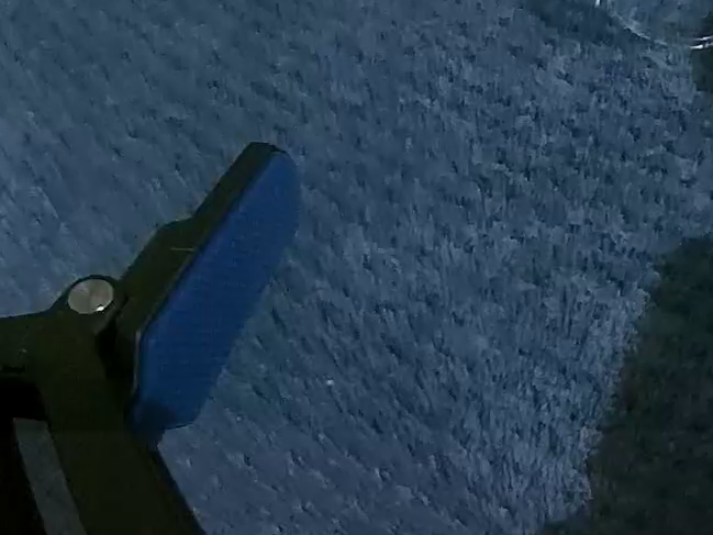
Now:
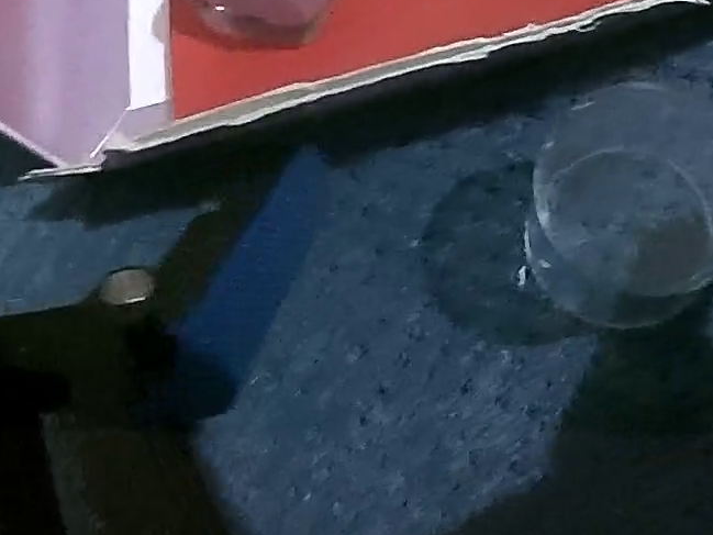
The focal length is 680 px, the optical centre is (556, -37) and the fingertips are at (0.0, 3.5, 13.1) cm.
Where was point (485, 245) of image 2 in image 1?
out of view
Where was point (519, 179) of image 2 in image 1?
out of view
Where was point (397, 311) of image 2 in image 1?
[495, 7]
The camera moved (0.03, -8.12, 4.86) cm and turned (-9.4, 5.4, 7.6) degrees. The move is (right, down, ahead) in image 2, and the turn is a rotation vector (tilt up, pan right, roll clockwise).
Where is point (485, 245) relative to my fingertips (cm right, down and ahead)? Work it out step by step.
In image 1: out of view, so can't triangulate
Estimated depth ≈ 12.7 cm
Right of the camera ≈ -1.4 cm
Down from the camera ≈ 5.6 cm
From the fingertips = (right, down, depth) − fingertips = (-1.4, 5.6, 12.7) − (0.0, 3.5, 13.1) = (-1.4, 2.1, -0.4) cm
Between the fingers? no
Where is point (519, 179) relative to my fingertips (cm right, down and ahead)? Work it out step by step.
In image 1: out of view, so can't triangulate
Estimated depth ≈ 13.7 cm
Right of the camera ≈ -0.8 cm
Down from the camera ≈ 4.5 cm
From the fingertips = (right, down, depth) − fingertips = (-0.8, 4.5, 13.7) − (0.0, 3.5, 13.1) = (-0.8, 1.0, 0.6) cm
Between the fingers? maybe
